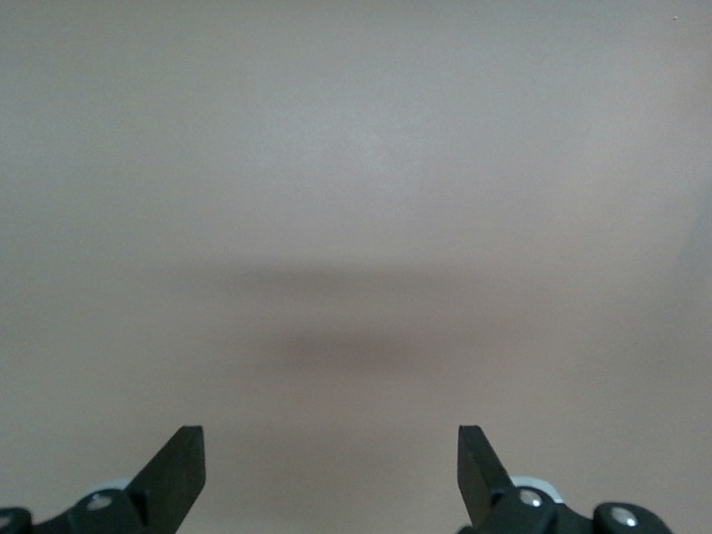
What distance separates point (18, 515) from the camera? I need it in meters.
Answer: Around 0.096 meters.
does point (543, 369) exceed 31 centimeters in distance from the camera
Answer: Yes
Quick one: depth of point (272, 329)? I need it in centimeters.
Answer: The camera is 51.2 centimeters from point (272, 329).
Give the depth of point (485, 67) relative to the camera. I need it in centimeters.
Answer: It's about 46.2 centimeters away.
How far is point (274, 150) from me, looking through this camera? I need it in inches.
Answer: About 18.6 inches.
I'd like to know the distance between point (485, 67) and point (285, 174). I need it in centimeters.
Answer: Roughly 24.6 centimeters.
